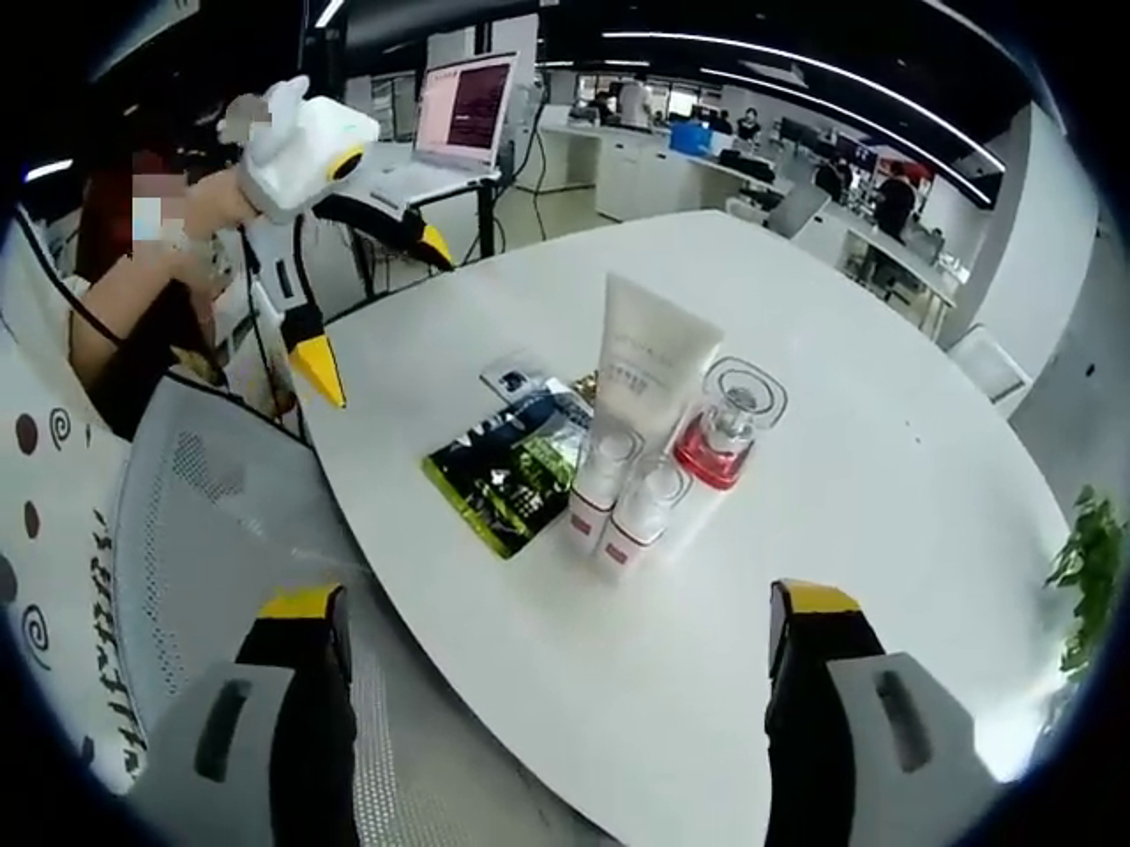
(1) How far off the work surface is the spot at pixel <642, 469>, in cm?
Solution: 12.0cm
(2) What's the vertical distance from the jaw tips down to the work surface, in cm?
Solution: 13.0cm
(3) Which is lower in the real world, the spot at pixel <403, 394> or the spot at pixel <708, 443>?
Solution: the spot at pixel <403, 394>
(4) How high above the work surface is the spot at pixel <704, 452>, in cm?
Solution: 12.9cm
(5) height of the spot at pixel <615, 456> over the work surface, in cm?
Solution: 11.9cm
